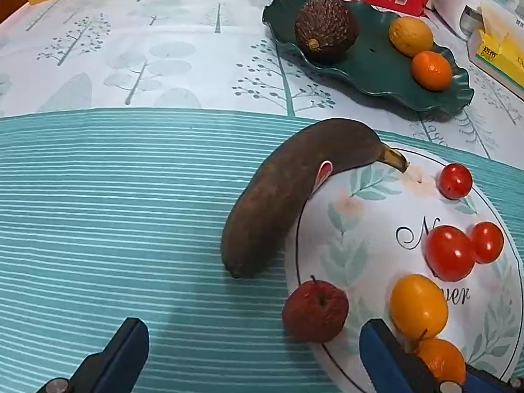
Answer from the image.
Would the white plate at pixel (359, 233) be cut away before the middle if you cropped the photo bit by bit from its right side?
=> yes
If you read the image row by row starting at the top edge, which of the avocado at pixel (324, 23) or the dark red wrinkled fruit at pixel (313, 314) comes up first?
=> the avocado
If a printed copy of the photo were rotated by 180 degrees once, where would the green plate at pixel (374, 67) be, right or left?
=> left
Sorting the image centre and the white plate at pixel (359, 233) by x ascending, which comes first, the object or the centre?
=> the centre
If the camera focused exactly on the dark red wrinkled fruit at pixel (313, 314), would the avocado be blurred because it lies in front of the focus or behind the focus?
=> behind the focus
